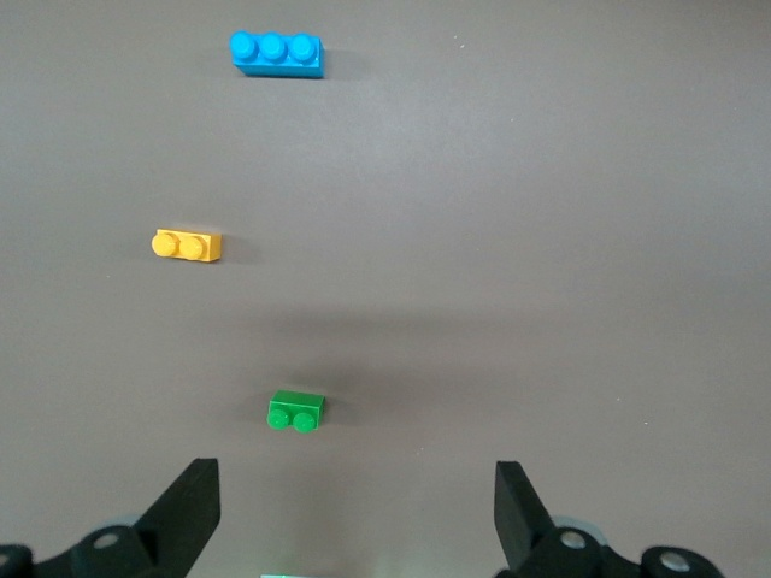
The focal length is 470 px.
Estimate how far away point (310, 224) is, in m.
0.58
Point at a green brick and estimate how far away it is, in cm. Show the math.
Location: (295, 412)
Edges: (268, 408), (322, 414)
Apparent span = √((322 - 268)² + (414 - 408)²) = 54 px
True span ≈ 6.7 cm
Depth = focal length · true span / apparent span = 470 · 6.7 / 54 = 58.3 cm
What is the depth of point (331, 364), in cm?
60.9
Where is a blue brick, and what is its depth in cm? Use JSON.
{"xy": [277, 53], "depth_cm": 49.4}
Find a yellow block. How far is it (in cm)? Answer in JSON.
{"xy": [187, 246], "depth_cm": 53.2}
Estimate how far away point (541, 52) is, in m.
0.54
